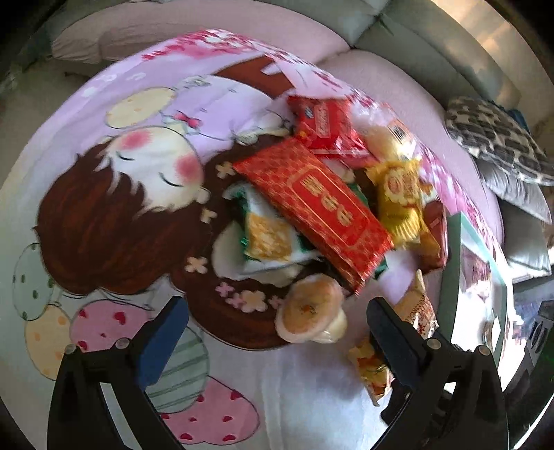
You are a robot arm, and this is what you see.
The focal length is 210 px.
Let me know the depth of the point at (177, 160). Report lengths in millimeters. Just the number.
142
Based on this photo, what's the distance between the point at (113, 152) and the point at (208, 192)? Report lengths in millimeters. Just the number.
90
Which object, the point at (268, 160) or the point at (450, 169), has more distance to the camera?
point at (450, 169)
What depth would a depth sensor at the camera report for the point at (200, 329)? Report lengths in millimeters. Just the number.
118
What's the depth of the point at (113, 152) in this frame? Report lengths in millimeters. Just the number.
122
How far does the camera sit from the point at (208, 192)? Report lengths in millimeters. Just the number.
148
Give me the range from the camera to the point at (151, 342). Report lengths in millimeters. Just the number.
66
